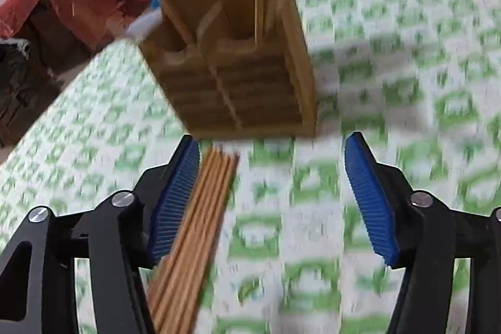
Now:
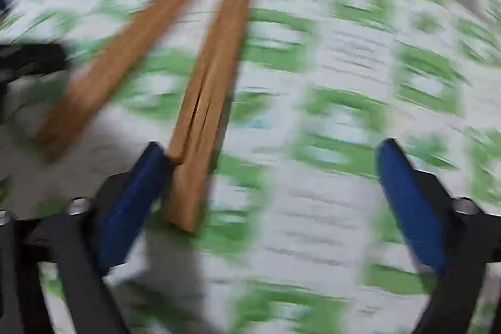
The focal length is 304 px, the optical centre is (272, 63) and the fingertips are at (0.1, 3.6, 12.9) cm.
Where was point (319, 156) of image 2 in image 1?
[297, 305]
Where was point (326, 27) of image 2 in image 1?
[288, 214]
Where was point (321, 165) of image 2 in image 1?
[300, 310]
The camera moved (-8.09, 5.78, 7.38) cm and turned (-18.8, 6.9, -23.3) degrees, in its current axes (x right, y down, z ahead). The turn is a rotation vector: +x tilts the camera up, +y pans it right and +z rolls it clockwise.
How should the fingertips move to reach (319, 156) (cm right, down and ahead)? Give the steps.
In image 1: (297, 305)
Lens distortion: too large to triangulate
Estimated depth ≈ 12.7 cm
Right of the camera ≈ 2.0 cm
Down from the camera ≈ 4.1 cm
From the fingertips = (right, down, depth) - fingertips = (2.0, 4.1, 12.7) - (0.1, 3.6, 12.9) = (1.9, 0.5, -0.2) cm
Between the fingers? yes
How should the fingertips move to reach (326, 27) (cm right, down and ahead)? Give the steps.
In image 1: (288, 214)
Lens distortion: noticeable, but triangulation still works here
Corrected for the turn = (288, 214) rotated by (18.8, -6.9, 23.3) degrees = (215, 95)
Parallax in x = 215 - 326 = -111 px
Pixels from centre = 215 - 272 = -57 px
Depth = (focal length · move right - pixels from centre · move ahead) / parallax = (304 · (-8.09) - (-57) · 7.38) / (-111) = (-2459.36 - (-420.66)) / (-111) = -2038.7 / (-111) = 18.4 cm
Right of the camera = (x - centre x) · depth / focal length = (326 - 272) · 18.4 / 304 = 3.3 cm
Down from the camera = (y - centre y) · depth / focal length = (27 - 63) · 18.4 / 304 = -2.2 cm
From the fingertips = (right, down, depth) - fingertips = (3.3, -2.2, 18.4) - (0.1, 3.6, 12.9) = (3.2, -5.8, 5.5) cm
Between the fingers? no
